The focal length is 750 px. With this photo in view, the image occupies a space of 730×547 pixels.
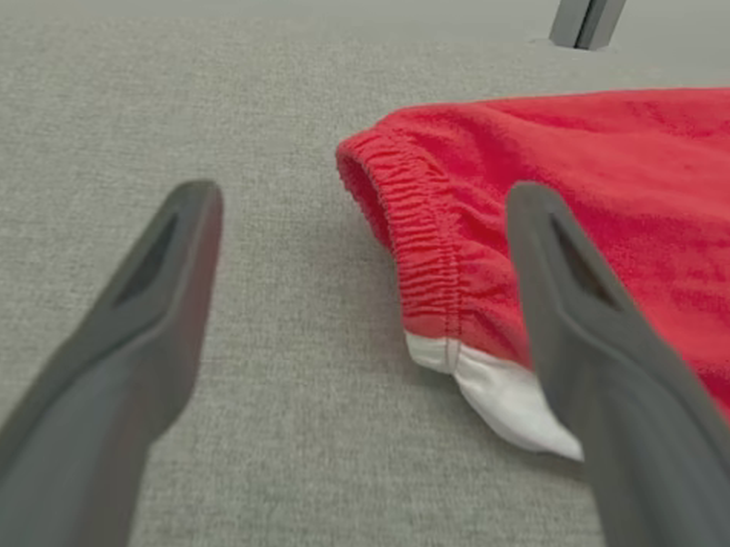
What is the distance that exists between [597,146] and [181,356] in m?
0.187

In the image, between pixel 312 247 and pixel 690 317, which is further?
pixel 312 247

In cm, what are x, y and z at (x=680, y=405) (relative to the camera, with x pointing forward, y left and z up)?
(7.1, -2.9, -1.2)

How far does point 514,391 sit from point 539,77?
9.25 inches

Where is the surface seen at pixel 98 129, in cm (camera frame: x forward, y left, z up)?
(29.2, 10.4, 5.7)

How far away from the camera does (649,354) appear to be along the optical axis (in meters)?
0.076

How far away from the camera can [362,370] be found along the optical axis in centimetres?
22.1

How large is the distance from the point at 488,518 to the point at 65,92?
0.236 m

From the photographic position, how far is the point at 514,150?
22.5 centimetres

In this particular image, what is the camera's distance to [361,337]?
0.750ft

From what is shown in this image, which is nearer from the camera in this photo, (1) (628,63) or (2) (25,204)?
(2) (25,204)

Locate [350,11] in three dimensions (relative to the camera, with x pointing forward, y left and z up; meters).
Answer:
(0.706, 0.013, 0.257)

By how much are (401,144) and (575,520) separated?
0.110 m

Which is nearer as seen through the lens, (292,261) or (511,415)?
(511,415)

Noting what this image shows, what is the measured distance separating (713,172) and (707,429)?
0.188 metres

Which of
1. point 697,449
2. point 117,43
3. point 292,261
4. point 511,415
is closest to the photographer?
point 697,449

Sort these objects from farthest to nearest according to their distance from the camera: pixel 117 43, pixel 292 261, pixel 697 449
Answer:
pixel 117 43 → pixel 292 261 → pixel 697 449

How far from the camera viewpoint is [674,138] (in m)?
0.252

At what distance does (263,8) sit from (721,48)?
0.477m

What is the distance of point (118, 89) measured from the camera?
1.040ft

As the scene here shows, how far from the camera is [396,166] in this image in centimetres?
21.2

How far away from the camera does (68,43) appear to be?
350 millimetres

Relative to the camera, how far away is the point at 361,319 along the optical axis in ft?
0.767
